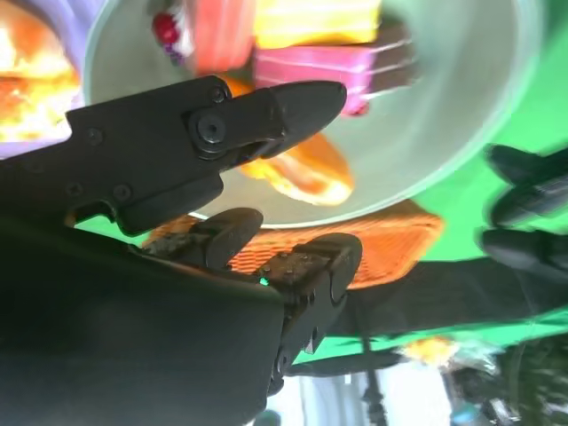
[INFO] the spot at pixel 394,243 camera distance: 0.42 meters
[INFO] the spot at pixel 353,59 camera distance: 0.18 meters
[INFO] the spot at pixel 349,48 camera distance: 0.18 meters
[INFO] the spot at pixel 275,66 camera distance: 0.20 meters
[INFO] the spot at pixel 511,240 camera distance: 0.24 meters
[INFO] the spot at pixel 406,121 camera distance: 0.25 meters
